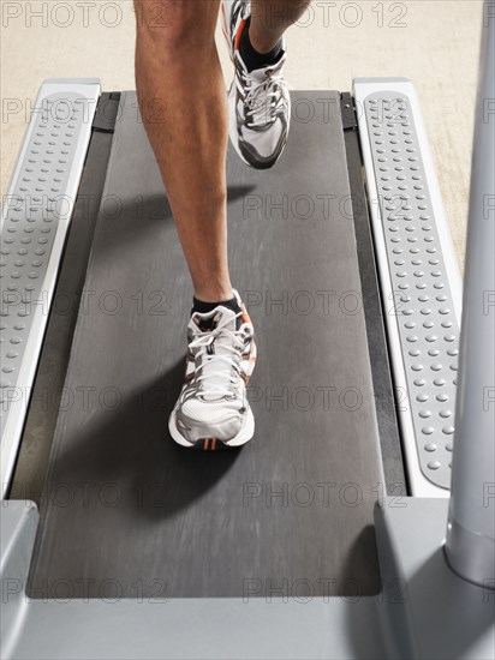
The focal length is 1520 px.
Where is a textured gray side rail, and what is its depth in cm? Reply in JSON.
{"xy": [412, 276], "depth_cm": 238.0}
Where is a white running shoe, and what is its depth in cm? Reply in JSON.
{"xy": [216, 382], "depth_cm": 210.7}
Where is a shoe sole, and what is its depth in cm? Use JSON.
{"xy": [215, 442], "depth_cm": 207.2}
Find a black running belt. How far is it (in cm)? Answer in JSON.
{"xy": [293, 391], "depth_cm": 218.2}
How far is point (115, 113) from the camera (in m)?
2.872
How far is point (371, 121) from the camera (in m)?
2.786
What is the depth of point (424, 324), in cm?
228.6
